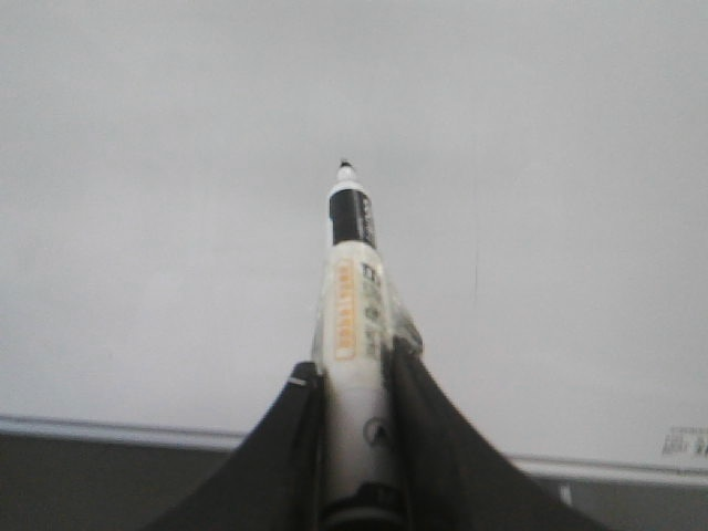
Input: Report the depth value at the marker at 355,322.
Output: About 12.2 cm.
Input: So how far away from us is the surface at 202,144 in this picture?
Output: About 33.9 cm.
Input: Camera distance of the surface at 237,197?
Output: About 35.3 cm.
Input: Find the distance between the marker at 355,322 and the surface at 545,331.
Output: About 29.7 cm.
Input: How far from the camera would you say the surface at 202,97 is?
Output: About 32.7 cm.
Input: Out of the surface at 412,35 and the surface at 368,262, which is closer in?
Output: The surface at 368,262.
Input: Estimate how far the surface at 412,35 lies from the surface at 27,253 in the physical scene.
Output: About 29.5 cm.
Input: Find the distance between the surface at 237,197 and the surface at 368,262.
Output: About 22.9 cm.
